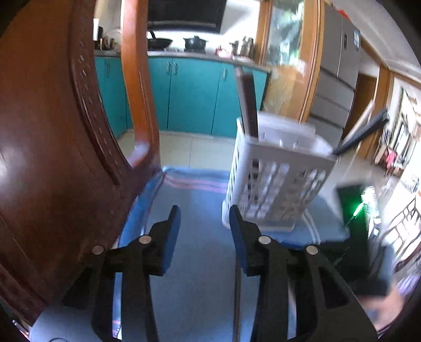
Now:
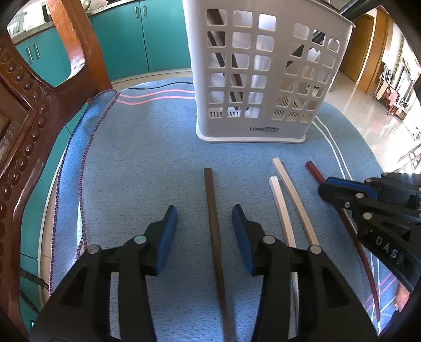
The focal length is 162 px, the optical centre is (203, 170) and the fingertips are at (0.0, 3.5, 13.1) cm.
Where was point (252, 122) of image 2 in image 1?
[260, 219]
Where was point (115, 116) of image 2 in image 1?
[163, 194]
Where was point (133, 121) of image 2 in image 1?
[176, 201]
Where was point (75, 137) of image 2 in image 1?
[135, 205]
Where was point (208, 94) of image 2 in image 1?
[238, 203]
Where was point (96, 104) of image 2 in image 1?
[150, 181]
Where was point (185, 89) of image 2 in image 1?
[215, 183]
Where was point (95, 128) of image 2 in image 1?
[151, 202]
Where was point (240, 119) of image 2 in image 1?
[253, 218]
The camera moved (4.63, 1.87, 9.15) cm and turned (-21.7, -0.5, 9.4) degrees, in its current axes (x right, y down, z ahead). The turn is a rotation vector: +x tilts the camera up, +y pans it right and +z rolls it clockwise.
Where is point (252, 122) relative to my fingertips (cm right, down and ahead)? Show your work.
In image 1: (260, 219)
Lens distortion: too large to triangulate
Depth: about 15.2 cm
Right of the camera: about 4.9 cm
Down from the camera: about -4.7 cm
Offset = (right, down, depth) - fingertips = (4.9, -4.7, 15.2) - (0.0, 3.5, 13.1) = (4.9, -8.2, 2.1) cm
Between the fingers? no
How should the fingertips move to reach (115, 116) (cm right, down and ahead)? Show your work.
In image 1: (163, 194)
Lens distortion: too large to triangulate
Depth: about 17.3 cm
Right of the camera: about -11.0 cm
Down from the camera: about -6.6 cm
Offset = (right, down, depth) - fingertips = (-11.0, -6.6, 17.3) - (0.0, 3.5, 13.1) = (-11.0, -10.1, 4.2) cm
Between the fingers? no
